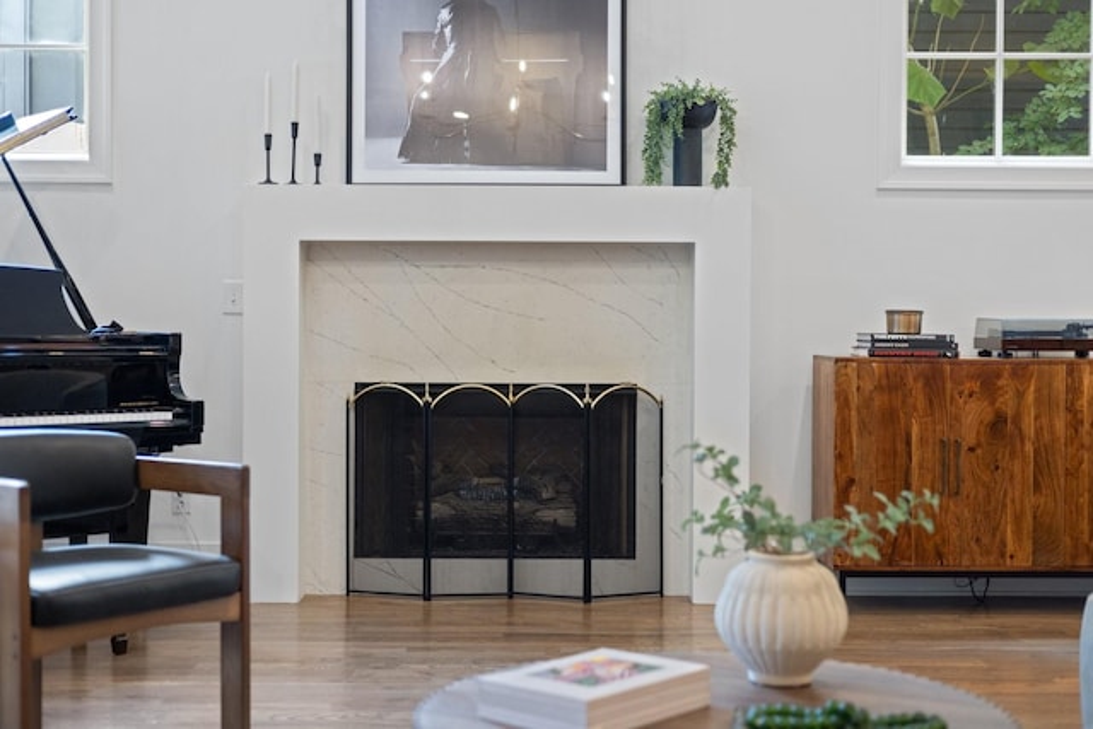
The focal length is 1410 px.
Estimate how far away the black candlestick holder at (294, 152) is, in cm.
508.6
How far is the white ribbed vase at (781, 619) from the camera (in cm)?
221.9
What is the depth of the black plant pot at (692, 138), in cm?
508.6
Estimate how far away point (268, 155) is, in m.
5.066
